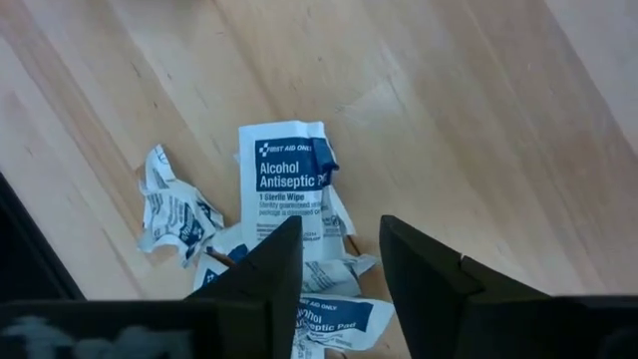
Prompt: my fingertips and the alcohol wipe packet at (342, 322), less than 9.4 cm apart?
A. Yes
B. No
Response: A. Yes

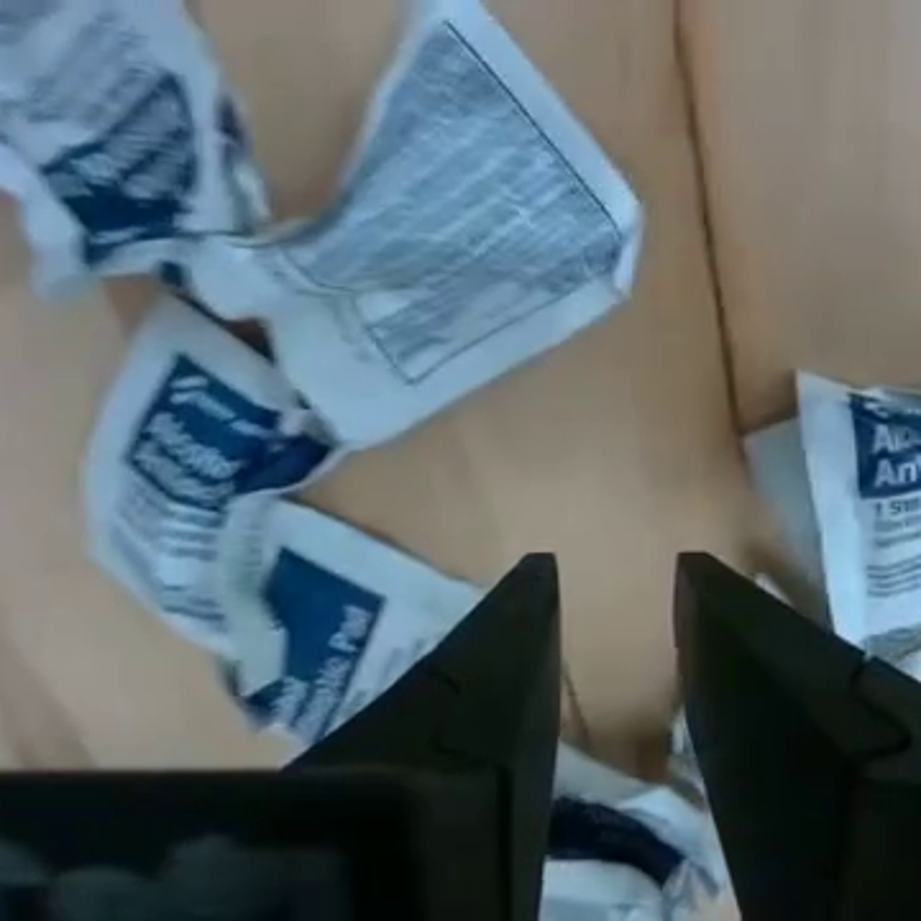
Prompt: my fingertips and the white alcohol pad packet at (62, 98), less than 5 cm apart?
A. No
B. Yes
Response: A. No

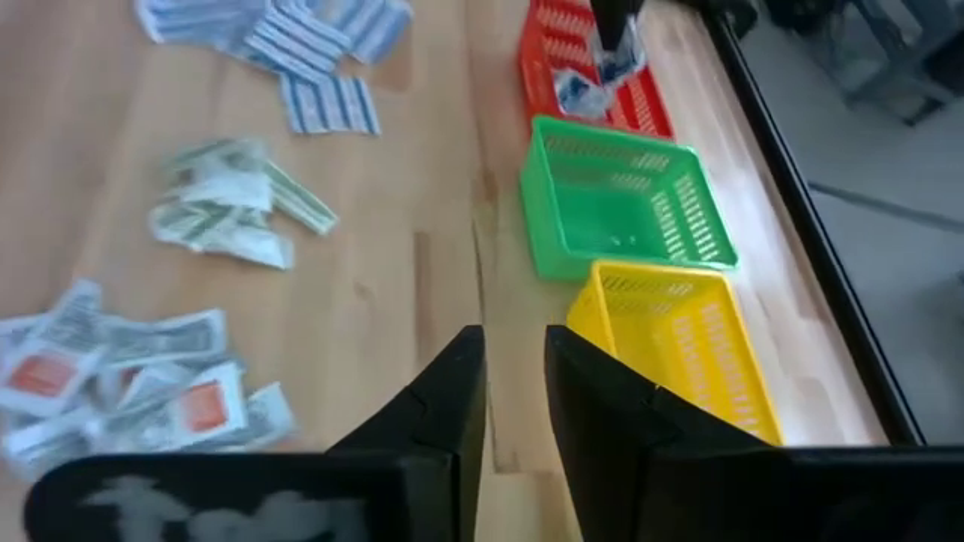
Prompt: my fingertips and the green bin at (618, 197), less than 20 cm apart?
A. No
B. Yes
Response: A. No

